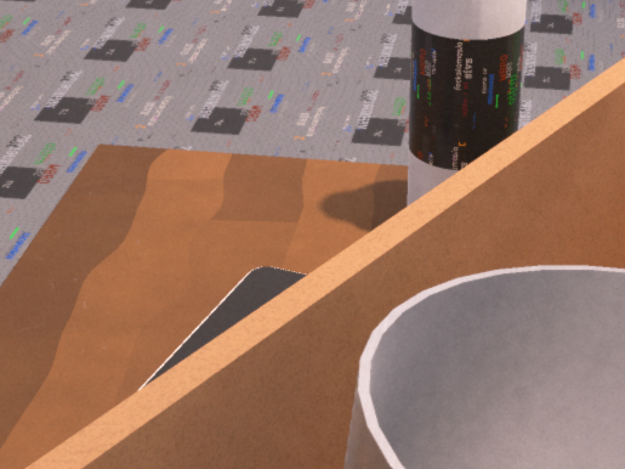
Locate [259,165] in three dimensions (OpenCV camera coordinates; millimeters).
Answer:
(-32, -41, 868)

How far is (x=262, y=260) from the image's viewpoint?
0.771 metres

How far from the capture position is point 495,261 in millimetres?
619

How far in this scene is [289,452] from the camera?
0.526 meters

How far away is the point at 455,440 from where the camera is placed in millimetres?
483

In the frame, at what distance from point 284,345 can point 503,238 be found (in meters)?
0.152

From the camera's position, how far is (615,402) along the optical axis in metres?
0.498

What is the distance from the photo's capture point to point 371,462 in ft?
1.197

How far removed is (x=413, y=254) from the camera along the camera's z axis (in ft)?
1.829

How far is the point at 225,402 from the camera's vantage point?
48.3cm

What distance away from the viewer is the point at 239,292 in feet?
2.389

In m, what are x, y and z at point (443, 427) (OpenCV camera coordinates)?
(0.043, 0.063, 0.476)

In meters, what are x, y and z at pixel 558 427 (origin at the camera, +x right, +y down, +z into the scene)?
(0.086, 0.067, 0.500)
